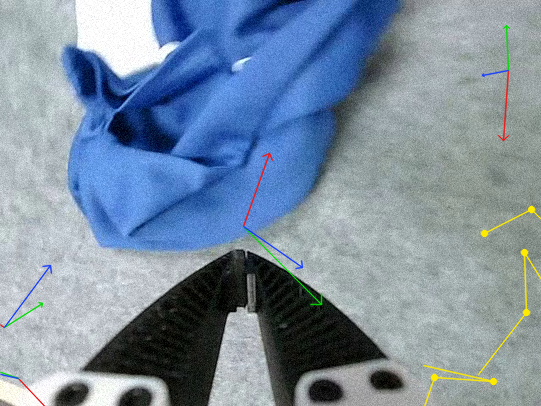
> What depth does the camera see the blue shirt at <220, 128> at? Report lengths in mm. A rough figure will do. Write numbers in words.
Two hundred eight millimetres.
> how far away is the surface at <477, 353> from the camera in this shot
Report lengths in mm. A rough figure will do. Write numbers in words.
Two hundred forty-two millimetres.
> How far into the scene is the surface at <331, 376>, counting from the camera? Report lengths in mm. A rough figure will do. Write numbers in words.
Seventy-five millimetres.
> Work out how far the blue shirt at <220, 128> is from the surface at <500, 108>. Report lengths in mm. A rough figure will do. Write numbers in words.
One hundred sixty-one millimetres.
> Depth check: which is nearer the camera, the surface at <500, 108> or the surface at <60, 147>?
The surface at <500, 108>.
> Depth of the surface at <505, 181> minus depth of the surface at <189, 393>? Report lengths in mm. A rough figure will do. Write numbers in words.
One hundred forty-five millimetres.
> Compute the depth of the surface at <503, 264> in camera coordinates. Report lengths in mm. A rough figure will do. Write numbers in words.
Two hundred thirty-three millimetres.
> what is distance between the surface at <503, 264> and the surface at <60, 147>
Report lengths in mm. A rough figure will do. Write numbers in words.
Two hundred ninety-four millimetres.
